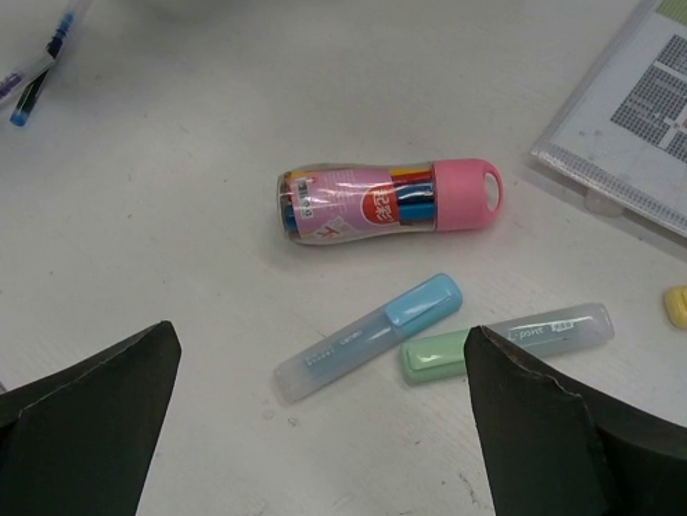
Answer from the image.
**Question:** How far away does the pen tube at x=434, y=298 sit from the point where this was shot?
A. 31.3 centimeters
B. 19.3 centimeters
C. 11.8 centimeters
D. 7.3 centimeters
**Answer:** A

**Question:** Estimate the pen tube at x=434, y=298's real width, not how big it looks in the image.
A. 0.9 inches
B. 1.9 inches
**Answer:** A

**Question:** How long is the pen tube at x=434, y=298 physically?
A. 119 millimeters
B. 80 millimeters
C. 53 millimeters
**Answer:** A

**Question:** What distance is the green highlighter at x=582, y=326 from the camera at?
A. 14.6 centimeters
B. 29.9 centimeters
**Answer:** B

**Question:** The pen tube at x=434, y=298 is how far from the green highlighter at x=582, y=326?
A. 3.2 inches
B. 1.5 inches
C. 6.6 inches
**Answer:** A

